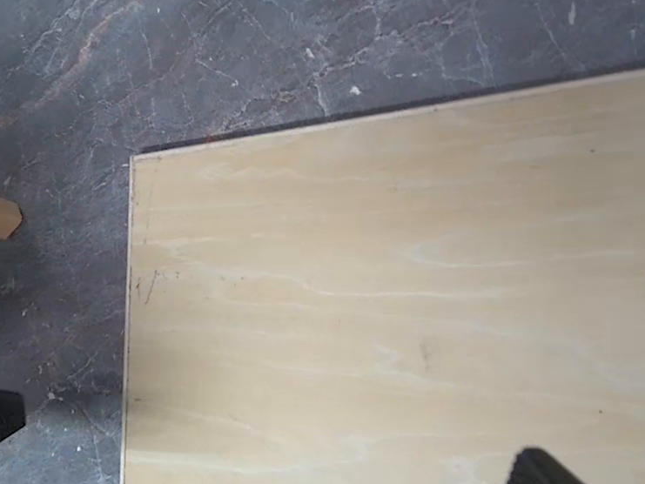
camera range to pixel (306, 84) (mm): 290
pixel (478, 358) depth from viewpoint (mm): 242
measured depth of pixel (635, 373) (mm): 223
farther object (pixel (128, 193) | pixel (359, 193)): pixel (128, 193)
camera range to pixel (211, 308) (mm): 288
camera depth of pixel (446, 27) (mm): 266
distance between pixel (478, 358) and pixel (211, 308) (mm): 123
